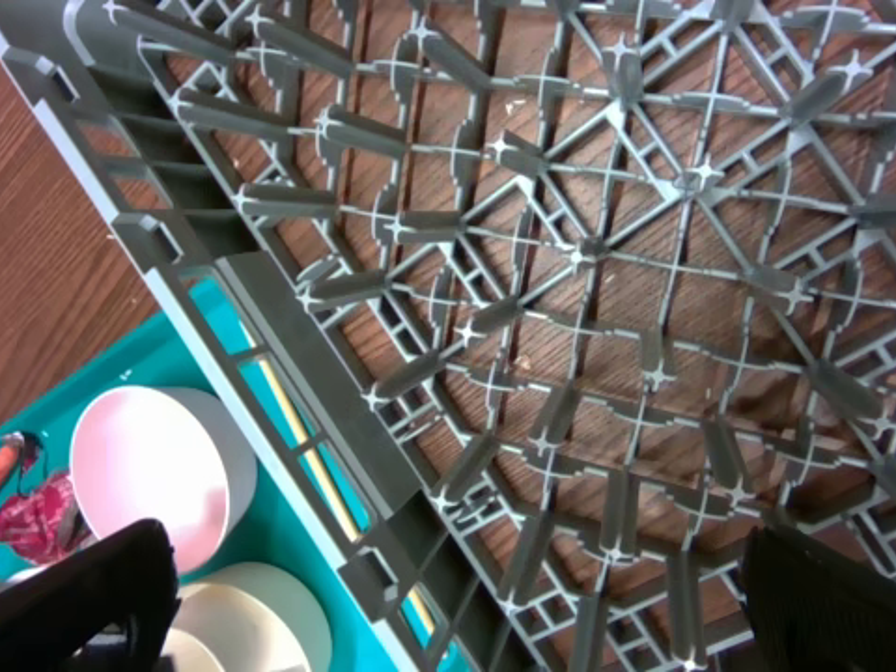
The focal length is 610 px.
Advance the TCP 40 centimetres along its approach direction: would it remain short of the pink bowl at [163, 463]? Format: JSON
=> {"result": false}
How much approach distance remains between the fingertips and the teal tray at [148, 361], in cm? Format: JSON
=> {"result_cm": 29.4}
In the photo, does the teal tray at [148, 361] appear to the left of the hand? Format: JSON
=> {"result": true}
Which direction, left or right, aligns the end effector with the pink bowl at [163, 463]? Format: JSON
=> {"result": "left"}
